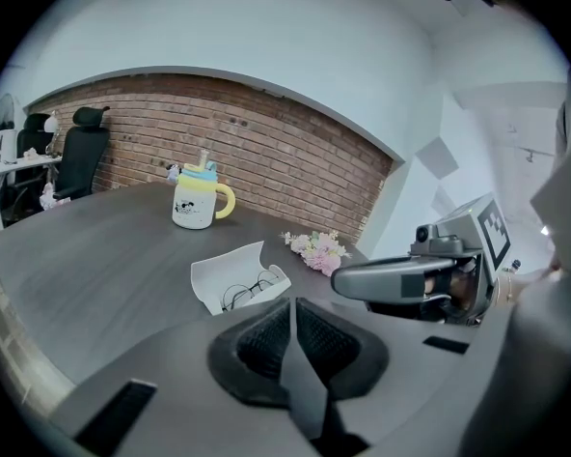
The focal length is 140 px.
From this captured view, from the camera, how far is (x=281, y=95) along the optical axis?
2.155 feet

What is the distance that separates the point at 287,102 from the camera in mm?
702

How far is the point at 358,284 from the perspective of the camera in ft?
0.331

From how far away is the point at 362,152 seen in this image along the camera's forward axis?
0.862 m

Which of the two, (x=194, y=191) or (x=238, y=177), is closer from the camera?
(x=194, y=191)

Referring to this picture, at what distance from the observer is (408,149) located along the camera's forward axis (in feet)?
2.509

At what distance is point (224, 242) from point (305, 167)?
0.701m

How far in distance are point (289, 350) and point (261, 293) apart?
96mm

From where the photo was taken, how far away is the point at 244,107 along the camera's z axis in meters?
0.684

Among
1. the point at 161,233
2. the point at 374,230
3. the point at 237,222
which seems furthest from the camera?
the point at 374,230

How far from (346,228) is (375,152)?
0.607 metres

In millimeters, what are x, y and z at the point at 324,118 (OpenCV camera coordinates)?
(238, -684, 758)

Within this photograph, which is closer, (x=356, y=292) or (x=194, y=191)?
(x=356, y=292)

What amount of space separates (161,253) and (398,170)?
1.308m

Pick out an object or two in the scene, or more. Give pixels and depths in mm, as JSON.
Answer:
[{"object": "case", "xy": [233, 274], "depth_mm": 256}]

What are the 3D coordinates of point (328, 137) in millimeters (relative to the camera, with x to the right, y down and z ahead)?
(266, -572, 807)

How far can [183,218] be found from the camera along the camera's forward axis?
344 mm

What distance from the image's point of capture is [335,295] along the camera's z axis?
318 mm
